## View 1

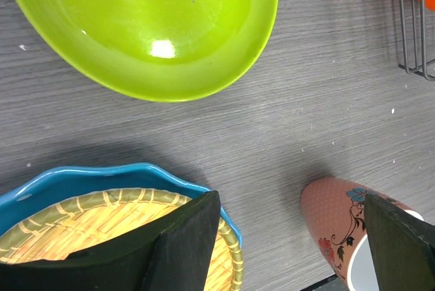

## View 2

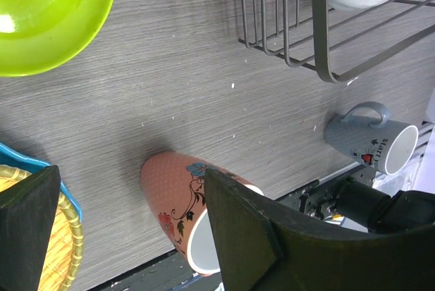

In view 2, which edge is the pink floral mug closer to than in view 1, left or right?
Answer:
left
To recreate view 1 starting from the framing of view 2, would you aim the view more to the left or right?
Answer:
left
